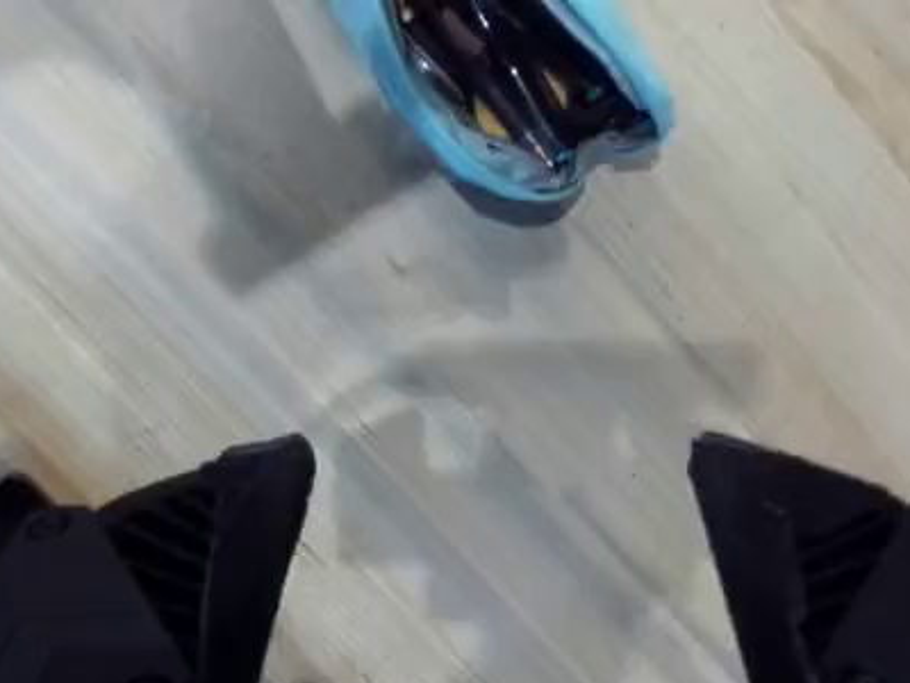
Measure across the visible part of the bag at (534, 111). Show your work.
Actual span: about 10.9 cm
Endpoints: (392, 111), (672, 111)
Apparent span = 672 - 392 = 280 px
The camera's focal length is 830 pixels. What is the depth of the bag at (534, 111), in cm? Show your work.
Depth = focal length * actual span / apparent span = 830 * 10.9 / 280 = 32.3 cm
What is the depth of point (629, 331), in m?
0.402
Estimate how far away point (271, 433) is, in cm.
40.0
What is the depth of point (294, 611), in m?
0.410
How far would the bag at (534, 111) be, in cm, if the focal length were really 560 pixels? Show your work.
Depth = focal length * actual span / apparent span = 560 * 10.9 / 280 = 21.8 cm
